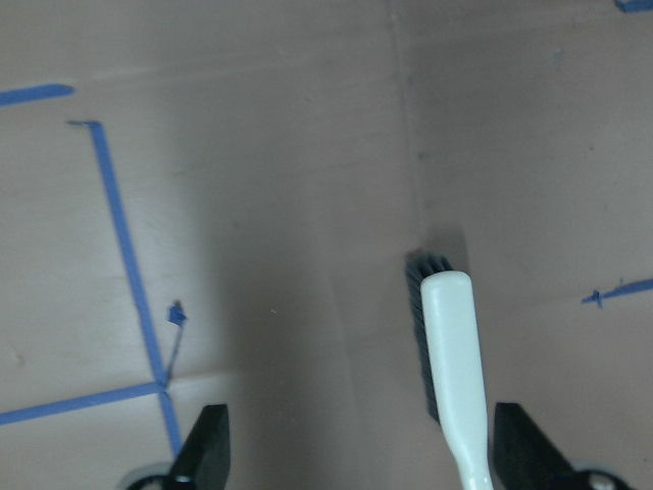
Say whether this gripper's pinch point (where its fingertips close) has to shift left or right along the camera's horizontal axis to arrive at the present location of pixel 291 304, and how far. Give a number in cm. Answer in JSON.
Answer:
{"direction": "left", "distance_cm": 4.4}

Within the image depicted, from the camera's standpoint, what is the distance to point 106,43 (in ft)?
1.138

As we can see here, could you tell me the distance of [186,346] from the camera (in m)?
0.387

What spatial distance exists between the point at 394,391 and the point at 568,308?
0.174 metres

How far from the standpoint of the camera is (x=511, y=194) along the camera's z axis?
0.402 m

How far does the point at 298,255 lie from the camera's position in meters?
0.388

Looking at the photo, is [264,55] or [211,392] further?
[211,392]

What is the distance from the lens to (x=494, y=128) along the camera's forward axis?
0.392 metres

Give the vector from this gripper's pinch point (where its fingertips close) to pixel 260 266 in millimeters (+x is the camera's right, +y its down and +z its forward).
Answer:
(-68, -41, 225)

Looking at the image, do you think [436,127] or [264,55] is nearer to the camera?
[264,55]

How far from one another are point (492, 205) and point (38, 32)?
1.226 ft

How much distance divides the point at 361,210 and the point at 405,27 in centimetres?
14.8

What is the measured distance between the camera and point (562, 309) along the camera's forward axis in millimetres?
424

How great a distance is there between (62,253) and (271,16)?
242 mm

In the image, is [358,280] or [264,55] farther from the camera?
[358,280]

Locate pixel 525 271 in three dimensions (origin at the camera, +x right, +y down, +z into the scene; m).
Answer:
(0.172, 0.021, 0.414)

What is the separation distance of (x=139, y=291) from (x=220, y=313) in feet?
0.217

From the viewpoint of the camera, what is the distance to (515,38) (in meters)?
0.383

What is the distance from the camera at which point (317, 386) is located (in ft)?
1.334

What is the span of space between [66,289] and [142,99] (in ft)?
0.520

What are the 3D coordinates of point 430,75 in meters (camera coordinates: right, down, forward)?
(0.081, -0.138, 0.379)

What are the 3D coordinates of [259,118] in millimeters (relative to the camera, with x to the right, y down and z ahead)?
(-54, -100, 368)

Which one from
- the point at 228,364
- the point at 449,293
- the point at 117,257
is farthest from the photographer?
the point at 228,364

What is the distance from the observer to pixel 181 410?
0.395 meters

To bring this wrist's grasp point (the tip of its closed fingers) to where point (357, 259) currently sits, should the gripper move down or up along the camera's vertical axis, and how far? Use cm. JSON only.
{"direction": "up", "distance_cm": 4.7}

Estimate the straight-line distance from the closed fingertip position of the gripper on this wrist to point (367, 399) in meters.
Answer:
0.266

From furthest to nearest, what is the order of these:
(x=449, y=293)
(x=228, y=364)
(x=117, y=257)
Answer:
1. (x=228, y=364)
2. (x=117, y=257)
3. (x=449, y=293)
